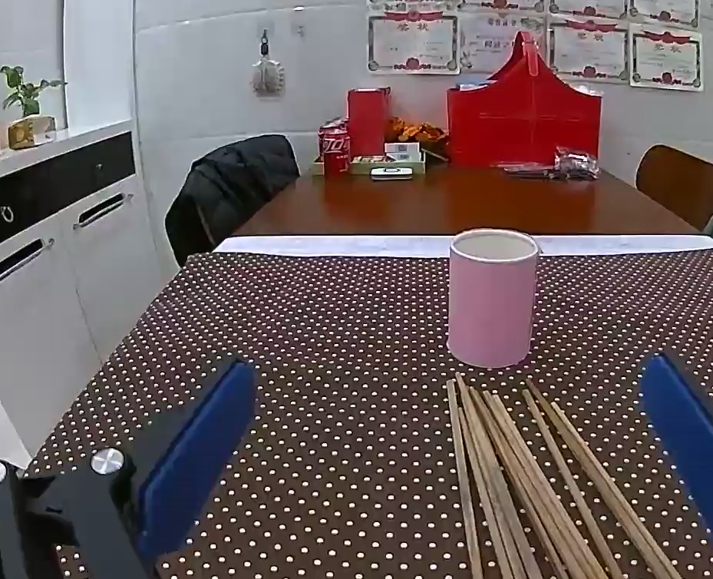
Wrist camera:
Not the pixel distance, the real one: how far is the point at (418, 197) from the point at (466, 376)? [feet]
1.8 ft.
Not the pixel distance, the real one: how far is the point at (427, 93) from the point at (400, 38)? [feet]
0.6 ft.
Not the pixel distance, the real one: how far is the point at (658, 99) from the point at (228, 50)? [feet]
4.7 ft.
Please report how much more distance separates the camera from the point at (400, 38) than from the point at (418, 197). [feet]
1.2 ft.
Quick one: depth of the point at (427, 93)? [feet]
4.4 ft.
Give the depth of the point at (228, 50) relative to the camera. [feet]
4.4 ft.
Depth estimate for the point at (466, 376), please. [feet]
1.3 ft.
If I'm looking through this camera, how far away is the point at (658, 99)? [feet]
4.0 ft.
